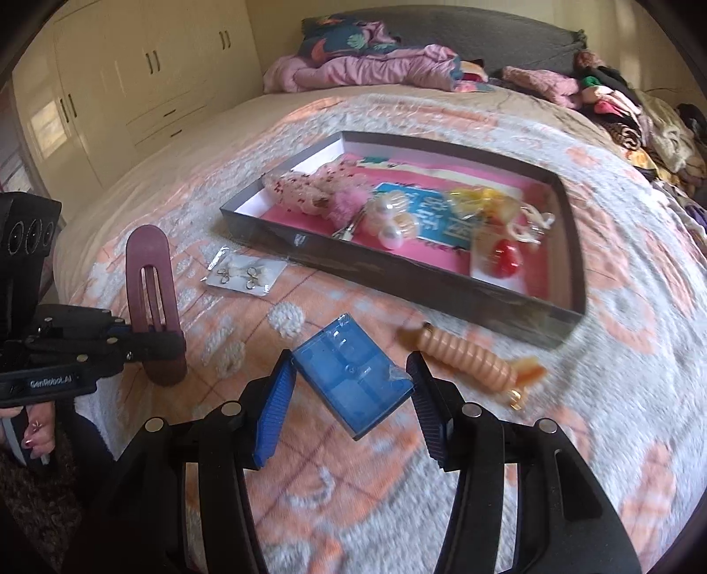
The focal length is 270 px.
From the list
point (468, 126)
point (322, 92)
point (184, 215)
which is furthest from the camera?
point (322, 92)

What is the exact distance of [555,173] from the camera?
0.749 feet

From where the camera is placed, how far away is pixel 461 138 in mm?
390

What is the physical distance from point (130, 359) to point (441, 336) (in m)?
0.18

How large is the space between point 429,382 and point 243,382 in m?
0.12

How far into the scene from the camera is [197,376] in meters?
0.16

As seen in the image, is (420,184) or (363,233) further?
(420,184)

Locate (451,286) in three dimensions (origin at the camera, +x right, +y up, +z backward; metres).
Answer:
(0.058, 0.002, -0.151)

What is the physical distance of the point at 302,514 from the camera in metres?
0.10

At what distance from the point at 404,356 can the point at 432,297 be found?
4.2 cm

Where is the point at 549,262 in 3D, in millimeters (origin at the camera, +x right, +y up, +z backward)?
(173, 24, -189)

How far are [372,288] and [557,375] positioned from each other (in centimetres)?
14.2

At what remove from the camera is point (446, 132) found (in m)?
0.42

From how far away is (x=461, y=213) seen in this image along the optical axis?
221 mm

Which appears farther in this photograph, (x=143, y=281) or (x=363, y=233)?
(x=363, y=233)

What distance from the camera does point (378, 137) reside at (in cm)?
32.6

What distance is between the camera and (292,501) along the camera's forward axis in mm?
109

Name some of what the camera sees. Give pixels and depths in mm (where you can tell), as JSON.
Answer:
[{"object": "small translucent blue plastic box", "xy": [354, 375], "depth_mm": 95}, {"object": "ridged peach-coloured hair clip", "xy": [477, 364], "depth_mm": 134}, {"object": "peach-and-white tufted bedspread", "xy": [619, 398]}, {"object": "shallow dark cardboard tray", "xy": [508, 305], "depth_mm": 137}]
